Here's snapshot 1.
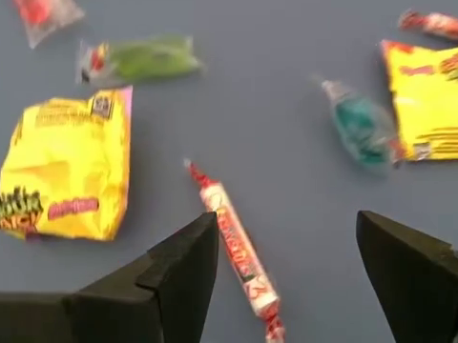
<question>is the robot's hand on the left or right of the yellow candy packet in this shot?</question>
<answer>Right</answer>
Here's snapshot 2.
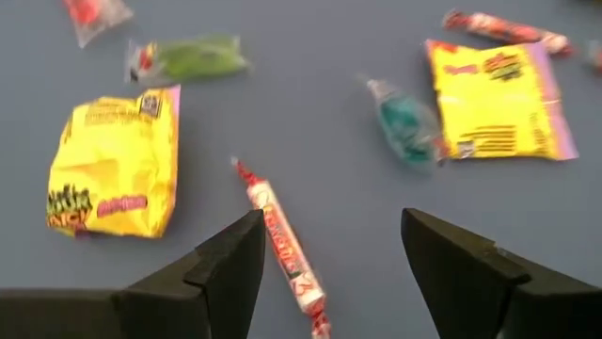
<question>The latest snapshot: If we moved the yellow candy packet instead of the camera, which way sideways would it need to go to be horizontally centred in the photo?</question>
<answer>Right</answer>
